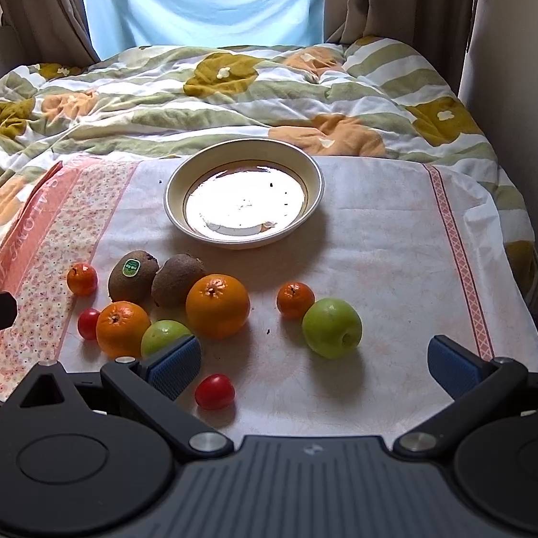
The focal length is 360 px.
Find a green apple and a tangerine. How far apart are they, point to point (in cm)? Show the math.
Green apple: pixel (331, 326), depth ≈ 30.4 cm
Tangerine: pixel (217, 306), depth ≈ 31.3 cm
Offset across the image ≈ 10.3 cm
Depth offset = 31.3 - 30.4 = 0.9 cm
Total distance = sqrt(offset across the image^2 + depth offset^2) = sqrt(10.3^2 + 0.9^2) = 10.3 cm
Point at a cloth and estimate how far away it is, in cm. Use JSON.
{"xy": [417, 258], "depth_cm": 41.0}
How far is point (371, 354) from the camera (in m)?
0.335
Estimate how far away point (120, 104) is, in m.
0.964
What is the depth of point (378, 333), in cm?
34.9
